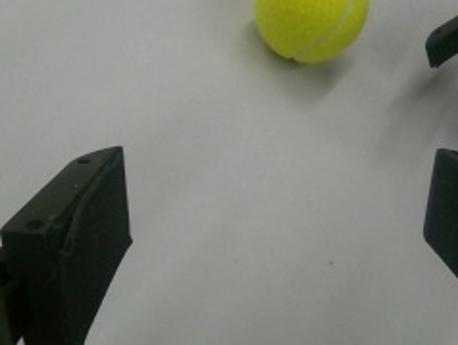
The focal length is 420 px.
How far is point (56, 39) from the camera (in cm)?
22.4
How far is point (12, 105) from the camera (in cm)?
20.1
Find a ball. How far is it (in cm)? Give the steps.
Position in the image: (312, 0)
Opposite edges: (254, 0), (368, 0)
Apparent size = 368 - 254 = 114 px
Actual size ≈ 6.2 cm
Distance from the camera = focal length · actual size / apparent size = 420 · 6.2 / 114 = 22.8 cm
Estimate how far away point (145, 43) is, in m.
0.239
